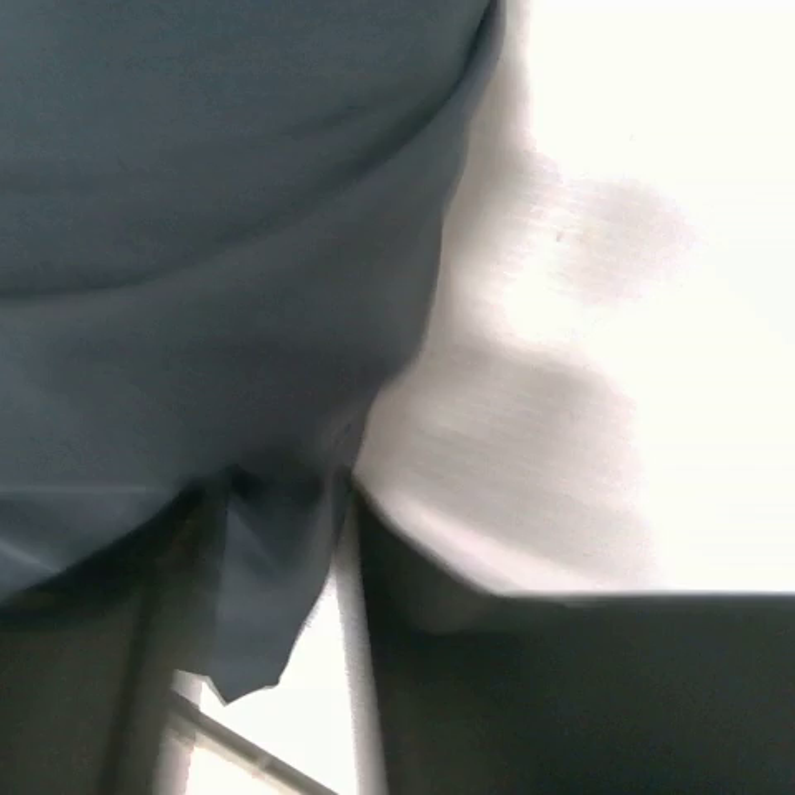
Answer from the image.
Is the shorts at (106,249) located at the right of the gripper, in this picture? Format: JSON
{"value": false}
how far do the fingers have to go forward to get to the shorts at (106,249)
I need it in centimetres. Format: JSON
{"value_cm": 4.1}
